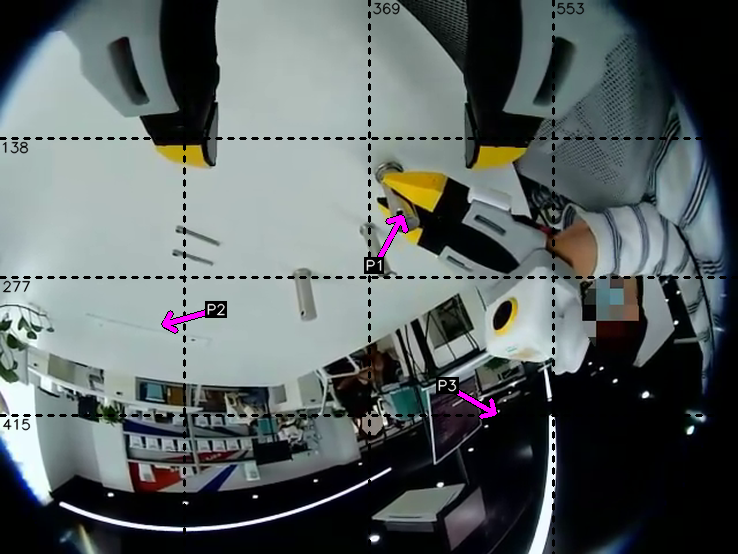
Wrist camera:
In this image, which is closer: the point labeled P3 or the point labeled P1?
Should be the point labeled P1.

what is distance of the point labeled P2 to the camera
The camera is 0.344 metres from the point labeled P2.

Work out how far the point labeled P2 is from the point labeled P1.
They're about 0.444 metres apart.

